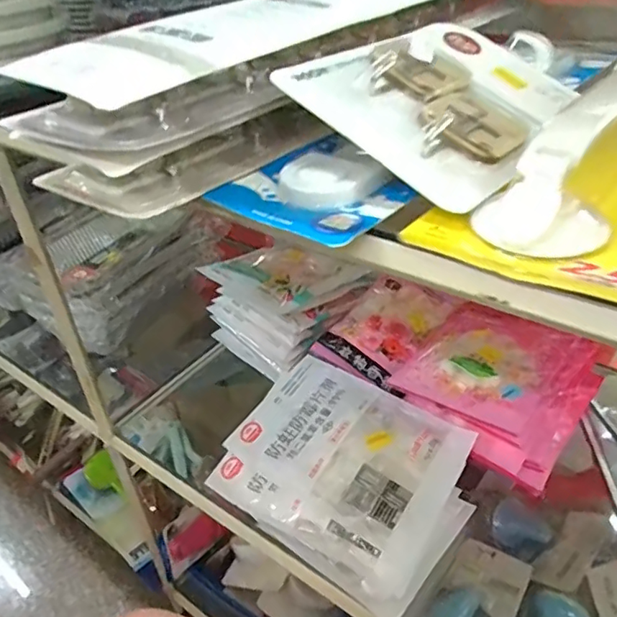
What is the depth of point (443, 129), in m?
0.307
